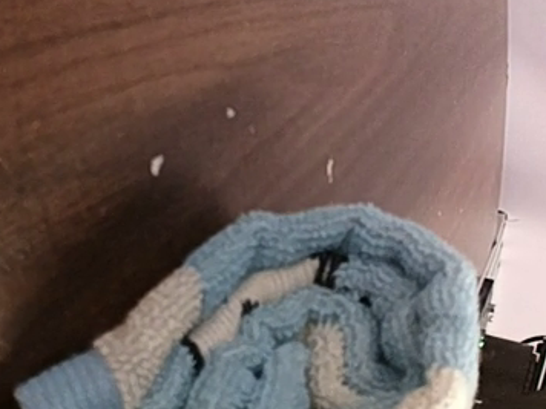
the surface at (3, 144) distance from lens (centimetres) = 5.9
the surface at (91, 253) distance from lens (centimetres) = 7.5
the surface at (135, 155) distance from lens (centimetres) = 8.0
the surface at (175, 265) distance from lens (centimetres) = 9.2
